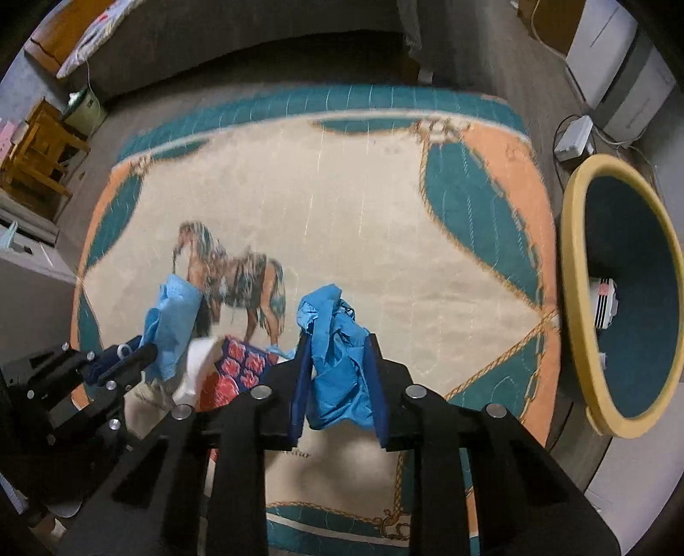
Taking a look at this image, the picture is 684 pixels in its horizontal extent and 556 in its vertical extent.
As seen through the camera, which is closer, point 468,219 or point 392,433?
point 392,433

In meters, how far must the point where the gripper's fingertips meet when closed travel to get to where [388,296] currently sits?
0.051

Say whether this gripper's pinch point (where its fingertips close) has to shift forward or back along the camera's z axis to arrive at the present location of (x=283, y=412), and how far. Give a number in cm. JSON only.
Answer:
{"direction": "back", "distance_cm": 5.9}

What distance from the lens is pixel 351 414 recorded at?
0.342ft

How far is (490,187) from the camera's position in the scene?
0.161 m

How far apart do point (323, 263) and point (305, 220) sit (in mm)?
35

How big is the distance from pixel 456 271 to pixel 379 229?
5.7cm

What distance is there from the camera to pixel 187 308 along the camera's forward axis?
6.42 inches

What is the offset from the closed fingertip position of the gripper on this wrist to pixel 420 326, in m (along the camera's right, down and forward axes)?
(0.048, -0.008, 0.022)

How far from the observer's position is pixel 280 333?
0.552 feet

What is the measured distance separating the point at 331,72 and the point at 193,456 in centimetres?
76.7

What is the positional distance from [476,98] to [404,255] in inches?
7.13

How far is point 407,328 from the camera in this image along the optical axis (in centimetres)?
15.3

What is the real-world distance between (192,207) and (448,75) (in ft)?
2.100

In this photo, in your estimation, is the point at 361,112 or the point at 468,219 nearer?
the point at 468,219

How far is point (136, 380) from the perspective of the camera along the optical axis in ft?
0.420

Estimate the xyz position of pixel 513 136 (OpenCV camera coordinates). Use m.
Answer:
(0.152, -0.125, 0.166)

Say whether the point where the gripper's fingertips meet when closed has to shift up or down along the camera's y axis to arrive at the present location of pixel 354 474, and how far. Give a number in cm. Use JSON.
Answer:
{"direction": "down", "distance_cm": 8.8}

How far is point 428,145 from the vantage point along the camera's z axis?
0.175 m

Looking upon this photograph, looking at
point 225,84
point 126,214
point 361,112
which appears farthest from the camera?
point 225,84

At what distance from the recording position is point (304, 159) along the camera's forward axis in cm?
19.3

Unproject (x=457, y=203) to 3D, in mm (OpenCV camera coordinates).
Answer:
(82, -53, 163)

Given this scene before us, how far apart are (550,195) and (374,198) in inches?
18.74

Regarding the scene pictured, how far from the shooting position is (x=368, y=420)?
0.105 meters

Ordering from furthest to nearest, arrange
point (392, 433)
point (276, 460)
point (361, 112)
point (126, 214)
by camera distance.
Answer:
point (126, 214), point (361, 112), point (276, 460), point (392, 433)

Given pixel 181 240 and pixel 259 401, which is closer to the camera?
pixel 259 401

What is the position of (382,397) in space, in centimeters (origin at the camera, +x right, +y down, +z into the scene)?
(1.4, 3.7, 7.7)
